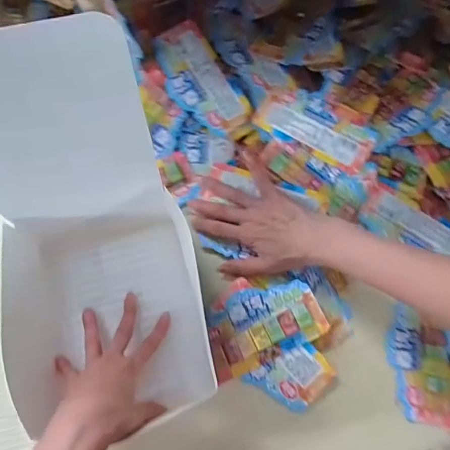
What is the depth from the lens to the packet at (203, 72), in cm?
48.6
